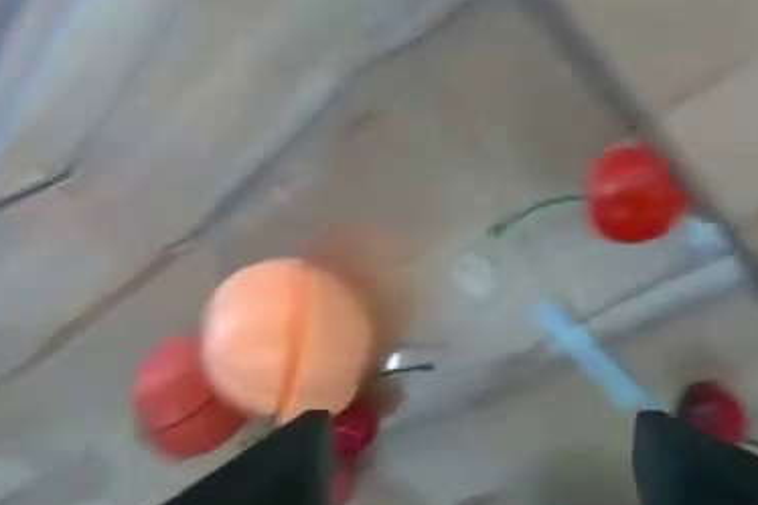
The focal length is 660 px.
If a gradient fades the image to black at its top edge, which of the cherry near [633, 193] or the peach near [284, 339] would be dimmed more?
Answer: The cherry
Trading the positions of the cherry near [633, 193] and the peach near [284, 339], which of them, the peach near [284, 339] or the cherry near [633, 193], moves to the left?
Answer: The cherry
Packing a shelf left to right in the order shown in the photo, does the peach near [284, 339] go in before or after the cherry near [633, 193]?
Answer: Before
